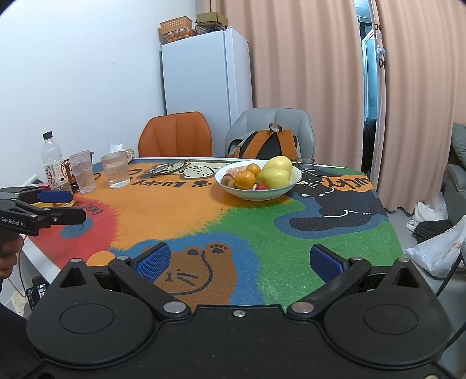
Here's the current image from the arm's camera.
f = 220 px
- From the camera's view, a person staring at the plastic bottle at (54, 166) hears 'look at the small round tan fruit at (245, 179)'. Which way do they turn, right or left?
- Right
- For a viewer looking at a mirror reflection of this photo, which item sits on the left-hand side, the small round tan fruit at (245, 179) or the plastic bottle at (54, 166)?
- The small round tan fruit
